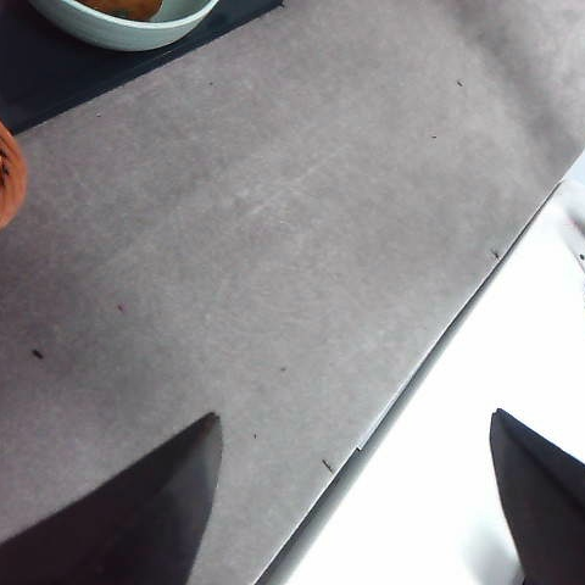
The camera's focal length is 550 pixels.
- How much space is there between your fingertips and the bowl at pixel 118,24? (in cm) Leave out the unit.
= 26.4
